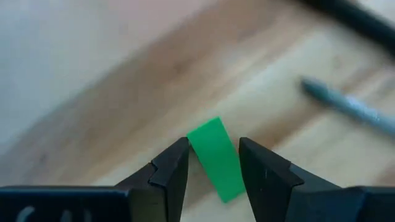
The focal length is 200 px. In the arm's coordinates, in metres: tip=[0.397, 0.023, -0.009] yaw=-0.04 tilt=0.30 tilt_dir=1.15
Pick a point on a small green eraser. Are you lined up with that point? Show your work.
Small green eraser: at (215, 157)
Where the gripper would land: (217, 147)
Gap right in the picture ≈ -0.002 m
Gap up in the picture ≈ -0.004 m
Picture right, in the arm's axes = (cos(yaw), sin(yaw)) = (cos(-0.04), sin(-0.04)) = (0.999, -0.040)
Picture up, in the arm's axes = (-sin(yaw), cos(yaw)) = (0.040, 0.999)
Move = gap right * picture right + gap up * picture up = -0.002 * (0.999, -0.040) + (-0.004) * (0.040, 0.999) = (-0.002, -0.004) m
Target = tip + move = (0.397, 0.023) + (-0.002, -0.004) = (0.395, 0.019) m
Length of the move = sqrt((-0.002)^2 + (-0.004)^2) = 0.004 m
Lined up (within 0.02 m)? 0.004 < 0.02, so yes
